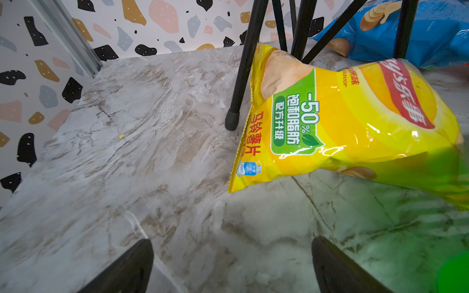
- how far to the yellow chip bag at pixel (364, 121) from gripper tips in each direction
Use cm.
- 9.3 centimeters to the right, then 5.4 centimeters up, then 4.9 centimeters forward
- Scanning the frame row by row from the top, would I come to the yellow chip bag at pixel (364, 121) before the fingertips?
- yes
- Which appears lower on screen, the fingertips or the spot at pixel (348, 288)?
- the spot at pixel (348, 288)
